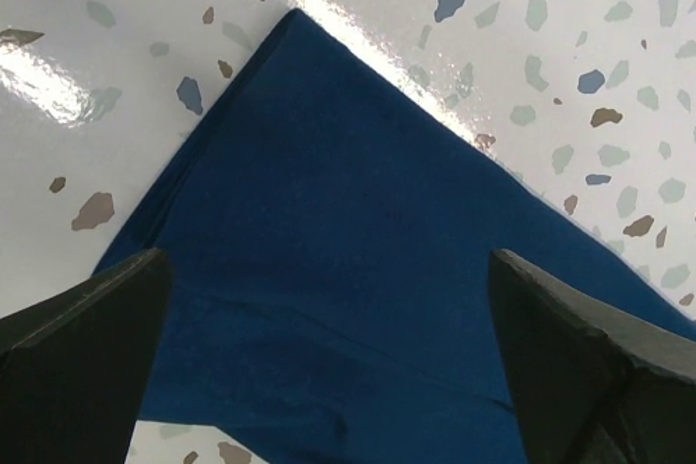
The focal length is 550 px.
1. Along the gripper's forward direction, how far do the fingertips have left to the blue cloth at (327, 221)? Give it in cm.
6.9
